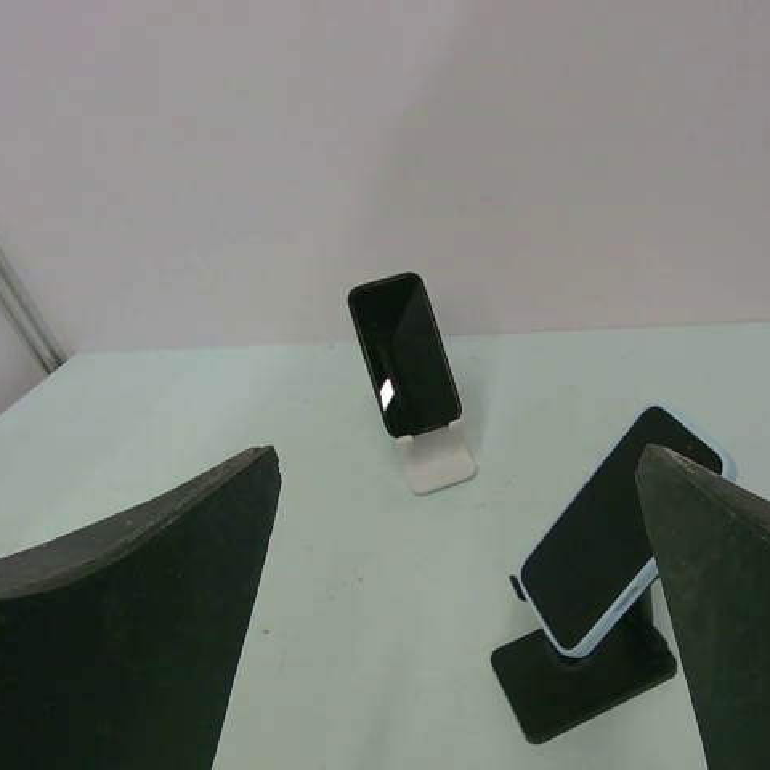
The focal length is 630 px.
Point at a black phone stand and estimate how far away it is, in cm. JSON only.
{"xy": [555, 693], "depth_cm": 41.4}
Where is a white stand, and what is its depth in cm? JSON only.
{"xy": [438, 457], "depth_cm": 63.1}
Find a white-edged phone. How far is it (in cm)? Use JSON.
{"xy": [591, 565], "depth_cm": 36.5}
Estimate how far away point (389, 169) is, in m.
0.713
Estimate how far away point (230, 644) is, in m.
0.121
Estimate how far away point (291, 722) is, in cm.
44.0
